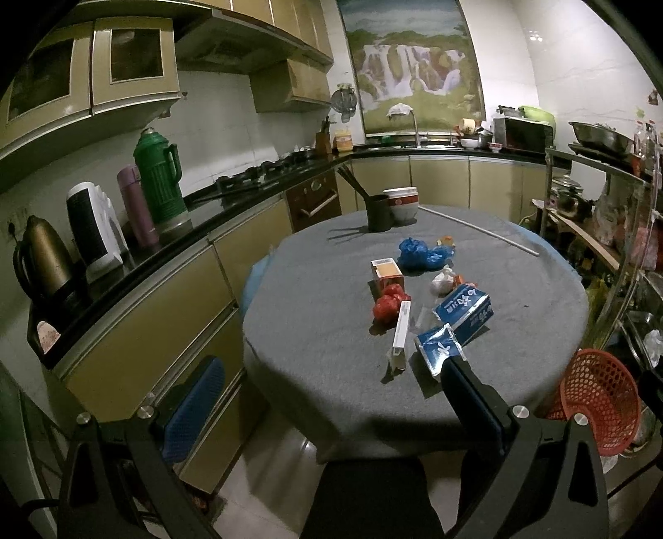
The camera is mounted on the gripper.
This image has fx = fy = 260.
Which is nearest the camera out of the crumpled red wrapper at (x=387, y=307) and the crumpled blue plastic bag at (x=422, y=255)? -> the crumpled red wrapper
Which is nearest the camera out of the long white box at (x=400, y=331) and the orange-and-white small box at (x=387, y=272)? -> the long white box
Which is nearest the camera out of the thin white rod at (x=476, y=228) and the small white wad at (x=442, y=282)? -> the small white wad
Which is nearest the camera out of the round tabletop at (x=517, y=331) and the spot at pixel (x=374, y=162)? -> the round tabletop at (x=517, y=331)
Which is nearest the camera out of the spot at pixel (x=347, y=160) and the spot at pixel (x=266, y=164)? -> the spot at pixel (x=266, y=164)
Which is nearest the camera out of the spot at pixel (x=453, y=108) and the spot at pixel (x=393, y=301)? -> the spot at pixel (x=393, y=301)
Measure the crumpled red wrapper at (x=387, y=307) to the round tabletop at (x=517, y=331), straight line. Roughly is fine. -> 0.23 meters
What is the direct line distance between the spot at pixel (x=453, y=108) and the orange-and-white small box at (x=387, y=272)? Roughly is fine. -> 2.12 meters
